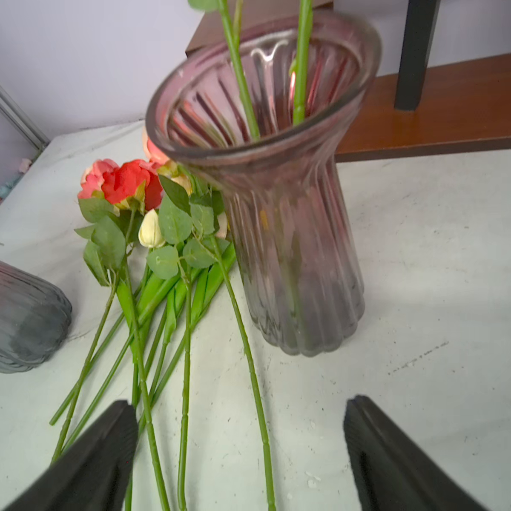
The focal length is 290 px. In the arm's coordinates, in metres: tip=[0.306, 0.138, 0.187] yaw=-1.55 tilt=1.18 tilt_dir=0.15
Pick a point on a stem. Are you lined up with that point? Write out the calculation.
Stem: pixel (246, 107)
Going straight down, the gripper lands at: (305, 466)
Error right in the image ≈ 0.014 m, after correcting for the viewing angle (in raw pixels, the point is left of the landing spot)
Error up in the image ≈ 0.129 m
Image right, in the arm's axes = (cos(yaw), sin(yaw)) = (cos(-1.55), sin(-1.55)) = (0.021, -1.000)
Image up, in the arm's axes = (-sin(yaw), cos(yaw)) = (1.000, 0.021)
Move = error right × image right + error up × image up = 0.014 × (0.021, -1.000) + 0.129 × (1.000, 0.021) = (0.129, -0.011) m
Goal = tip + move = (0.306, 0.138) + (0.129, -0.011) = (0.435, 0.127) m
Distance to move = √(0.129² + (-0.011)²) = 0.129 m
Lined up (within 0.02 m)? 0.129 ≥ 0.02, so no
